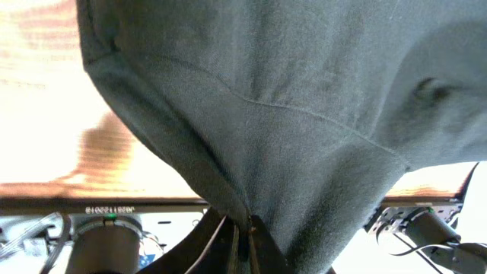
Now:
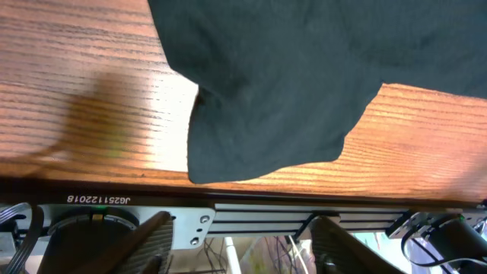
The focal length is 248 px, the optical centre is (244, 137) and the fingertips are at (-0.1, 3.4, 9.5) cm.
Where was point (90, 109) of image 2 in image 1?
[100, 140]
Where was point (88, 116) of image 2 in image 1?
[99, 145]
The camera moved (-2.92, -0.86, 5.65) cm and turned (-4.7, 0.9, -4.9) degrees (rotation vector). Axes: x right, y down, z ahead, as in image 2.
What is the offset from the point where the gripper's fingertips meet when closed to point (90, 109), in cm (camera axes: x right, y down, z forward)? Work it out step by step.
Match in image 1: (100, 140)
Lens distortion: small
Corrected for the turn = (100, 140) rotated by (4.7, -0.9, 4.9) degrees = (95, 107)
Disparity in x = 95 - 90 = 5 px, too small to triangulate
Depth by eye ~ 17.4 cm
Right of the camera ~ -11.0 cm
Down from the camera ~ -2.0 cm
From the fingertips = (right, down, depth) - fingertips = (-11.0, -2.0, 17.4) - (-0.1, 3.4, 9.5) = (-10.9, -5.4, 7.9) cm
If I closed now, would that point be between the fingertips? no
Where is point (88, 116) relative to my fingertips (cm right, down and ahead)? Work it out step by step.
Match in image 1: (99, 145)
Lens distortion: small
Corrected for the turn = (99, 145) rotated by (4.7, -0.9, 4.9) degrees = (94, 112)
Disparity in x = 94 - 88 = 6 px, too small to triangulate
Depth by eye ~ 17.7 cm
Right of the camera ~ -11.3 cm
Down from the camera ~ -1.5 cm
From the fingertips = (right, down, depth) - fingertips = (-11.3, -1.5, 17.7) - (-0.1, 3.4, 9.5) = (-11.2, -4.9, 8.2) cm
If I closed now, would that point be between the fingertips? no
